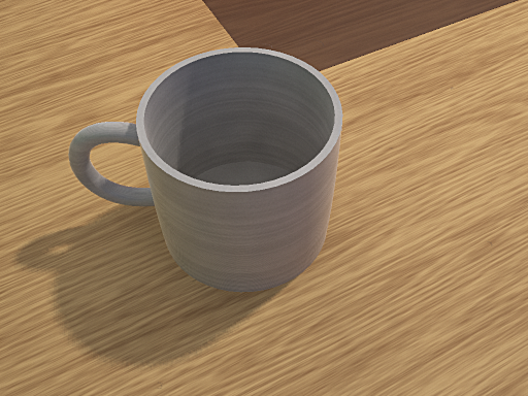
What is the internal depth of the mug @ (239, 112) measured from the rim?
Around 7.6 centimeters
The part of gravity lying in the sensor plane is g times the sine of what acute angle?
Around 39 deg
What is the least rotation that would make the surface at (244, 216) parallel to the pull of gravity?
Around 0 deg
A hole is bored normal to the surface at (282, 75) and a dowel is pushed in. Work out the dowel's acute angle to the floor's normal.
Around 90 deg
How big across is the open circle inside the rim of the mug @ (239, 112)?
Around 8.4 centimeters
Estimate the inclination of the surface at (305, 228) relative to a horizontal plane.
Around 89 deg
